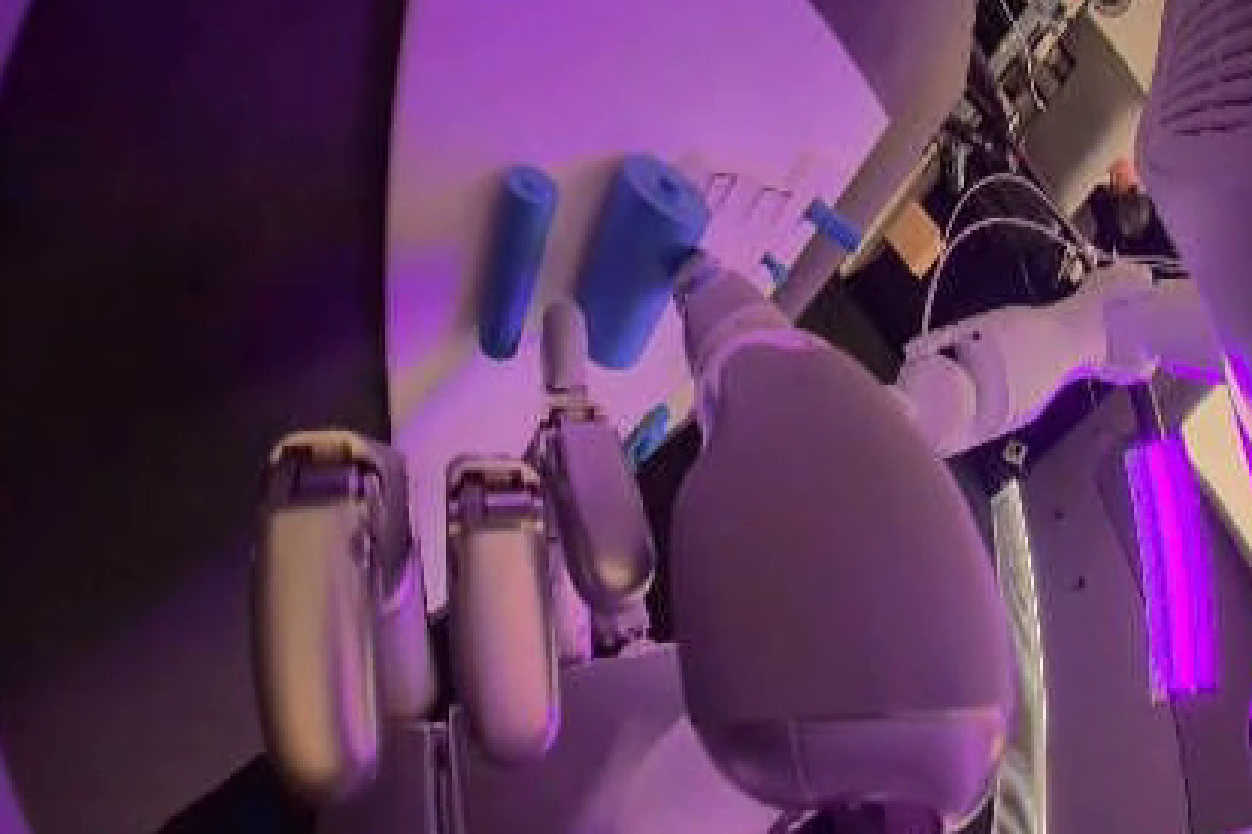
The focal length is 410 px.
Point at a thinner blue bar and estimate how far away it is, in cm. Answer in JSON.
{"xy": [516, 253], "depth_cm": 9.7}
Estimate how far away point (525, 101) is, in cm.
8.5
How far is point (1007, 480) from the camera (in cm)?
273.5
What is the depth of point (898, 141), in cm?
37.6
